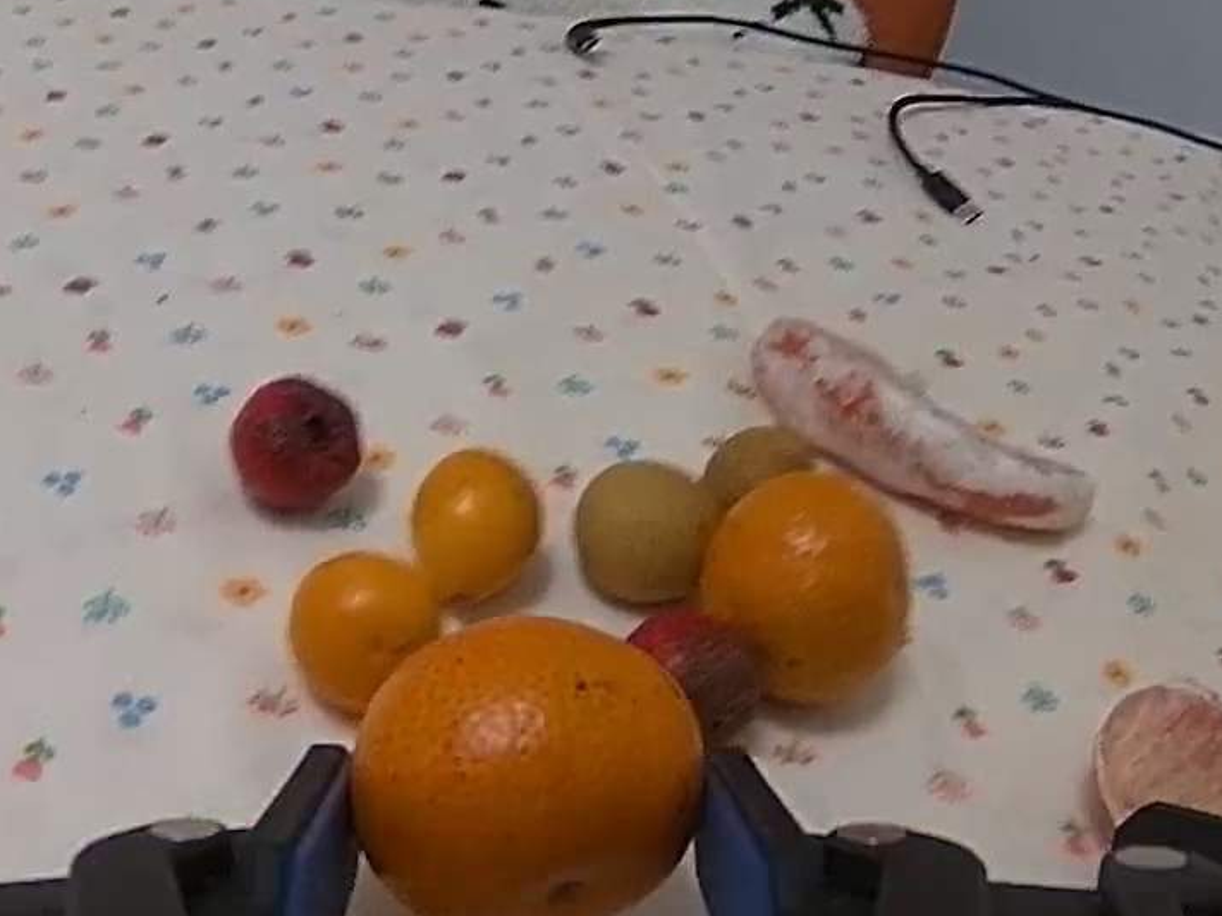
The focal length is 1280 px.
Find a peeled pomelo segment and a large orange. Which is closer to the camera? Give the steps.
Peeled pomelo segment: at (1173, 739), depth ≈ 19.9 cm
Large orange: at (525, 786), depth ≈ 13.0 cm
Comparison: 13.0 < 19.9
Closer: large orange
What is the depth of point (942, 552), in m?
0.269
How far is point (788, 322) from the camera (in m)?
0.306
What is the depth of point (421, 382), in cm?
28.0
